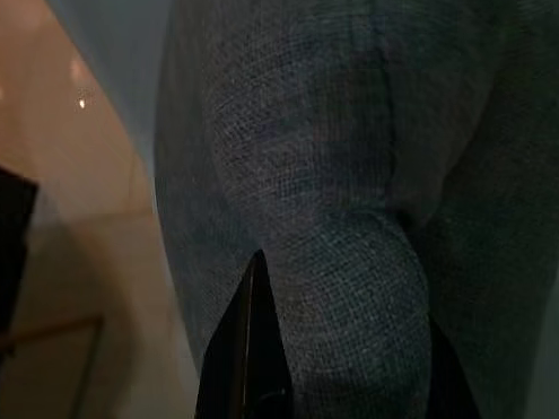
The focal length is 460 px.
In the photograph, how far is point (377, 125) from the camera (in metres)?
0.068

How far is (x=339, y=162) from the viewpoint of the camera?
2.69 inches

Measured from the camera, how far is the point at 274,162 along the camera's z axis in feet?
0.235

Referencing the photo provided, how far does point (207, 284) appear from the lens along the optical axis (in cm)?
14.7

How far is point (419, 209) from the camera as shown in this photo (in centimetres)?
7.6

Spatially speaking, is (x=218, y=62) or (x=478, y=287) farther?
(x=478, y=287)

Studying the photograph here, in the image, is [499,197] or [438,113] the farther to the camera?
[499,197]

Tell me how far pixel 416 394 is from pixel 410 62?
1.91 inches

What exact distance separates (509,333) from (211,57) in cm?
9.8

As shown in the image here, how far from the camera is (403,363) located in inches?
2.51

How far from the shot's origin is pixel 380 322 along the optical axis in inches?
2.51

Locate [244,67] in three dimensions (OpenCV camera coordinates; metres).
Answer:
(-0.006, -0.024, 0.075)

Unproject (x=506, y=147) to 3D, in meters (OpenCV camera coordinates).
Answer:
(0.055, -0.015, 0.111)

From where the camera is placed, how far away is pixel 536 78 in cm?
11.1

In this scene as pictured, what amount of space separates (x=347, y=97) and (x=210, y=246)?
84 mm

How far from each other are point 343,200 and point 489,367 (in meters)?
0.076

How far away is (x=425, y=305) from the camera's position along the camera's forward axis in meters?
0.068

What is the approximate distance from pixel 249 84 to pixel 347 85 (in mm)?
17

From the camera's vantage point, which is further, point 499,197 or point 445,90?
point 499,197

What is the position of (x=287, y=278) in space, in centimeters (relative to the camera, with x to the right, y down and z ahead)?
(0.1, 1.0, 7.0)

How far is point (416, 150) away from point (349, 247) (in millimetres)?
19
